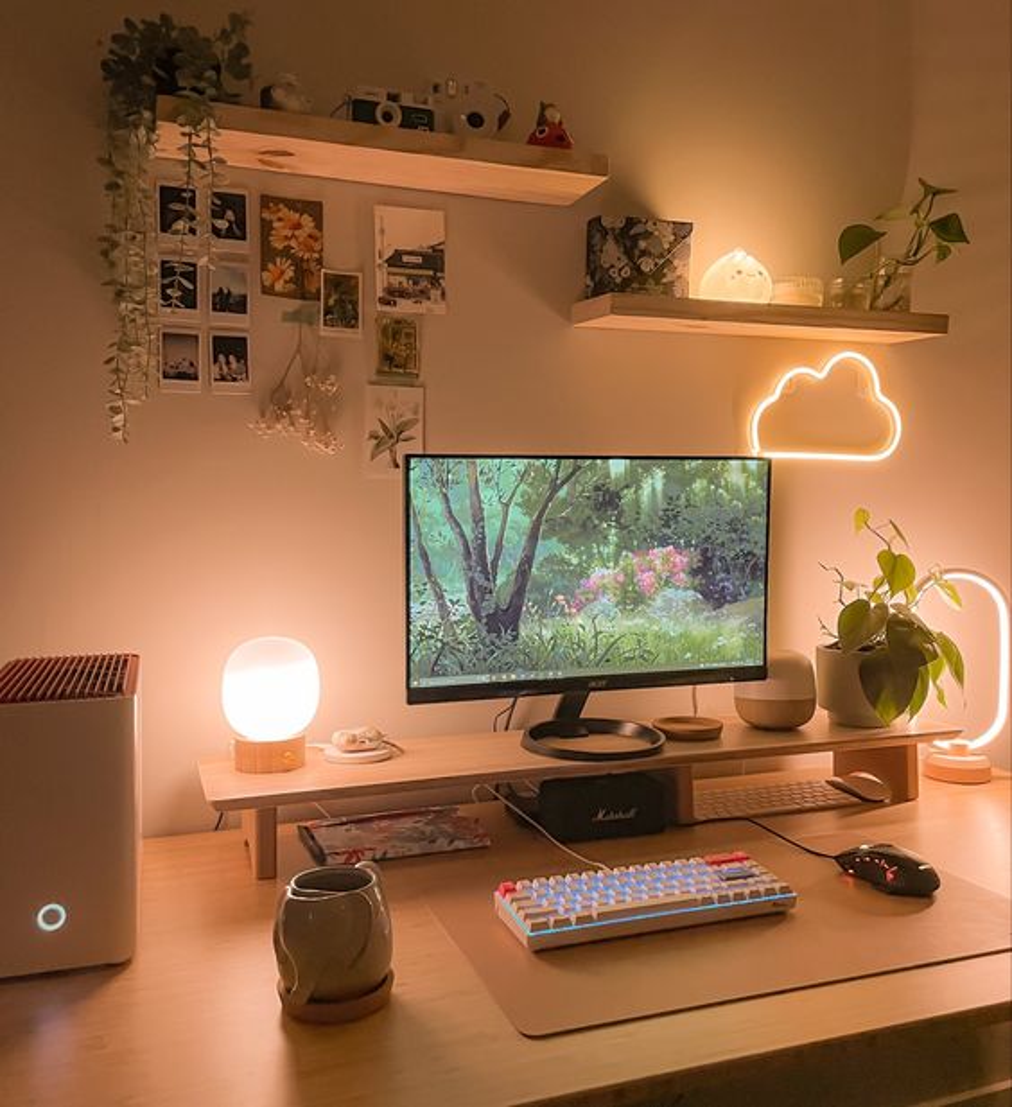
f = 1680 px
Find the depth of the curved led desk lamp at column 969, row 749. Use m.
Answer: 2.542 m
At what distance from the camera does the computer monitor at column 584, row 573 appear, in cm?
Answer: 220.4 cm
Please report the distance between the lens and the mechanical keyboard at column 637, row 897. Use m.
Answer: 1.885 m
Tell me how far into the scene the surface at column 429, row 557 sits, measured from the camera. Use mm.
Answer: 2122 mm
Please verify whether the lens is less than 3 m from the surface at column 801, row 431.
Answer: yes
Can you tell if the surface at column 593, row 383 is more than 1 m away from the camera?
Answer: yes
